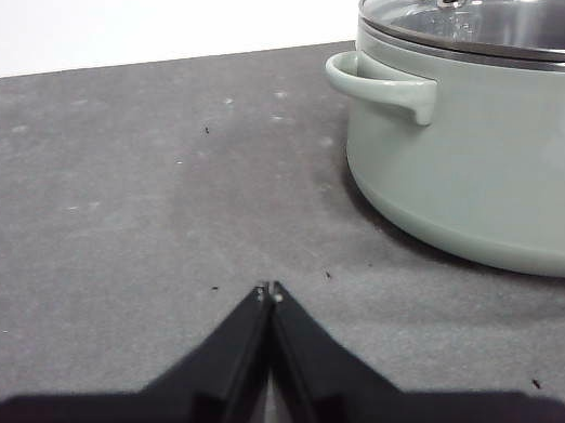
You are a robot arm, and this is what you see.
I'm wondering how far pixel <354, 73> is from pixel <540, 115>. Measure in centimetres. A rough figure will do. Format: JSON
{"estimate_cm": 12}

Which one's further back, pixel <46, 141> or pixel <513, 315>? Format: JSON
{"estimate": "pixel <46, 141>"}

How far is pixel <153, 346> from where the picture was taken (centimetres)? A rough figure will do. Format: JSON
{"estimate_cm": 27}

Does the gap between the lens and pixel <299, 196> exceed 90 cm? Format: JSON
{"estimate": false}

